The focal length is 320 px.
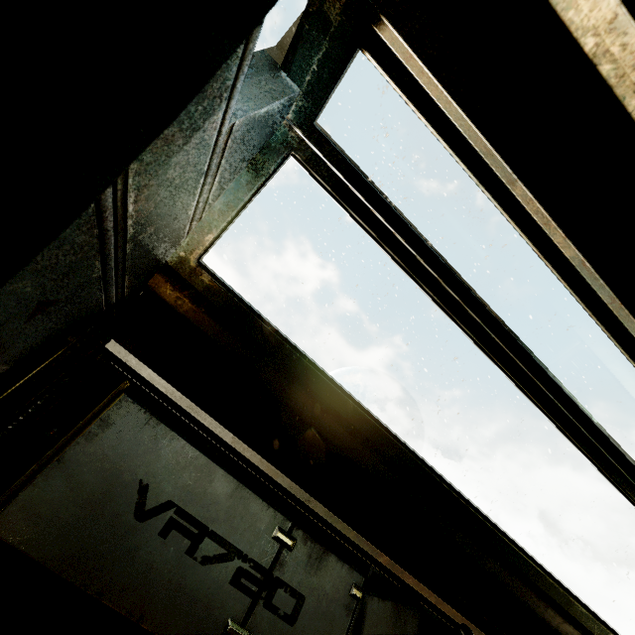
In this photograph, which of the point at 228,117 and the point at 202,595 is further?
the point at 202,595

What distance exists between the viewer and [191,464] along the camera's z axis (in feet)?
4.78

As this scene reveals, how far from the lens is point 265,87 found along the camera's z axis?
104 cm

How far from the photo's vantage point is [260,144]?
121cm

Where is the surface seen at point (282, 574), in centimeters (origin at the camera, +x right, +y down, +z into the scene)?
(-16, 121, 149)

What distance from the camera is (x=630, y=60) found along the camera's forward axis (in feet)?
2.42

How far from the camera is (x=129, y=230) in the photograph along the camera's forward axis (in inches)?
35.2

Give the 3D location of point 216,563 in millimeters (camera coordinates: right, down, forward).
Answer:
(-436, 1064, 1376)

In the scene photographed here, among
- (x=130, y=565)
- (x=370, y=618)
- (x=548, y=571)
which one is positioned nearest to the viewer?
(x=130, y=565)

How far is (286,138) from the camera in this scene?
1248 mm

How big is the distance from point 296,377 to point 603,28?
1416 mm

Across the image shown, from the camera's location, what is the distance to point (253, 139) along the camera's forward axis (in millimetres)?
1122

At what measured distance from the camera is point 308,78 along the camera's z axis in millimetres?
1096

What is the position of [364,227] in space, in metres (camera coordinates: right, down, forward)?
(0.20, -0.38, 1.33)

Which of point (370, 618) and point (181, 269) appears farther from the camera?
point (370, 618)

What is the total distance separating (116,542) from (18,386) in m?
0.73

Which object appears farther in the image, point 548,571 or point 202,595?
point 548,571

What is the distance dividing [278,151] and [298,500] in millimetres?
1635

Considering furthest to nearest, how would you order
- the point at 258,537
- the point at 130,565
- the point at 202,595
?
the point at 258,537
the point at 202,595
the point at 130,565

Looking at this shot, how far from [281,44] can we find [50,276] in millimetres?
1097

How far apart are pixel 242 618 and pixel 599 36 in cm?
225

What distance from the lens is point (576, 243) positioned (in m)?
1.04

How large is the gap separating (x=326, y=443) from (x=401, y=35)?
1.57 m
